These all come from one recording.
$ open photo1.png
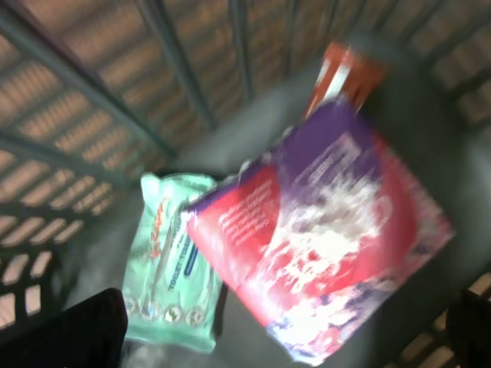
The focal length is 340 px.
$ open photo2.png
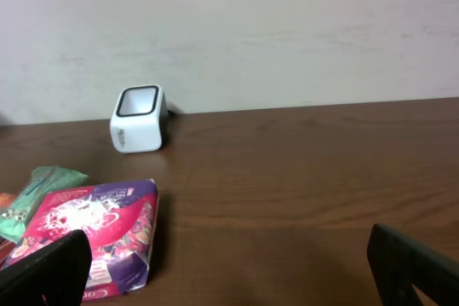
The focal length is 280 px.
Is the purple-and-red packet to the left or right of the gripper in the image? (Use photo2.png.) left
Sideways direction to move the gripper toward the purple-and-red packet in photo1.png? right
